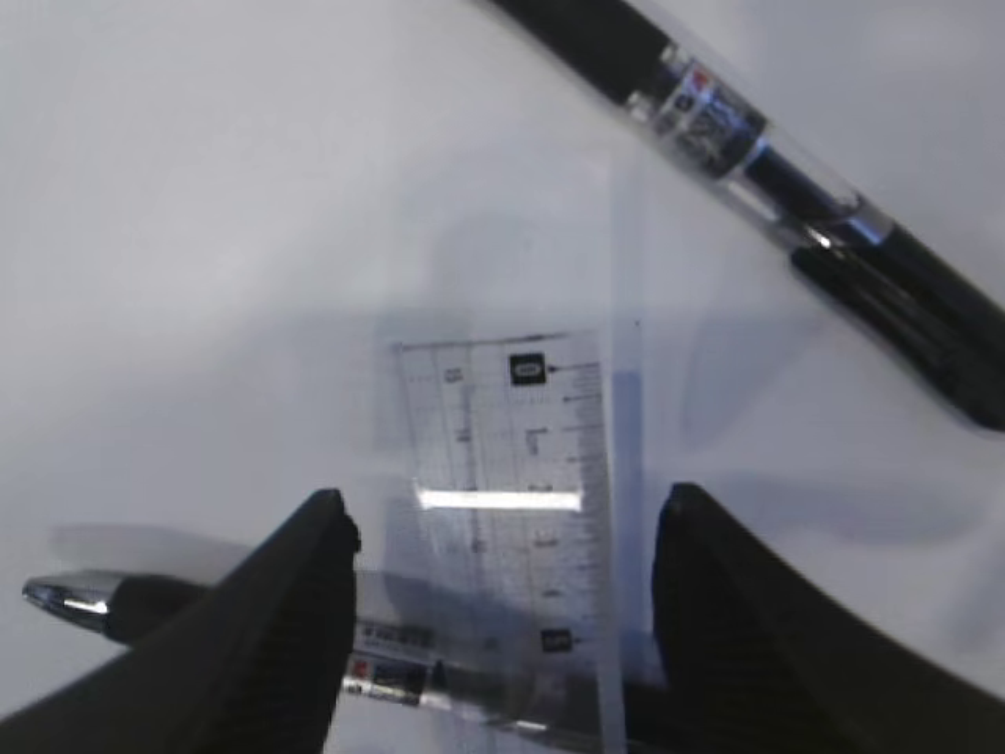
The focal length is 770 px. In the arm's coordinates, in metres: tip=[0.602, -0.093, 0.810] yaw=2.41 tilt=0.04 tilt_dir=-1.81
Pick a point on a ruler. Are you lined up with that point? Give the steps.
Ruler: at (504, 412)
Spot straight below the gripper: (498, 509)
Gap right in the picture: about 0.001 m
Gap up in the picture: about 0.018 m
Picture right, in the arm's axes = (cos(yaw), sin(yaw)) = (cos(2.41), sin(2.41)) = (-0.744, 0.668)
Picture up, in the arm's axes = (-sin(yaw), cos(yaw)) = (-0.668, -0.744)
Move = gap right * picture right + gap up * picture up = 0.001 * (-0.744, 0.668) + 0.018 * (-0.668, -0.744) = (-0.013, -0.013) m
Target = tip + move = (0.602, -0.093) + (-0.013, -0.013) = (0.589, -0.106) m
Distance to move = sqrt((-0.013)^2 + (-0.013)^2) = 0.018 m
Lined up (within 0.02 m)? 0.018 < 0.02, so yes
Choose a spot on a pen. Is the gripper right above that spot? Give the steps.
Pen: at (842, 242)
Spot straight below the gripper: (498, 509)
Gap right in the picture: about 0.050 m
Gap up in the picture: about 0.041 m
Picture right, in the arm's axes = (cos(yaw), sin(yaw)) = (cos(2.41), sin(2.41)) = (-0.744, 0.668)
Picture up, in the arm's axes = (-sin(yaw), cos(yaw)) = (-0.668, -0.744)
Move = gap right * picture right + gap up * picture up = 0.050 * (-0.744, 0.668) + 0.041 * (-0.668, -0.744) = (-0.065, 0.003) m
Target = tip + move = (0.602, -0.093) + (-0.065, 0.003) = (0.537, -0.090) m
Distance to move = sqrt((-0.065)^2 + 0.003^2) = 0.065 m
Lined up (within 0.02 m)? 0.065 >= 0.02, so no
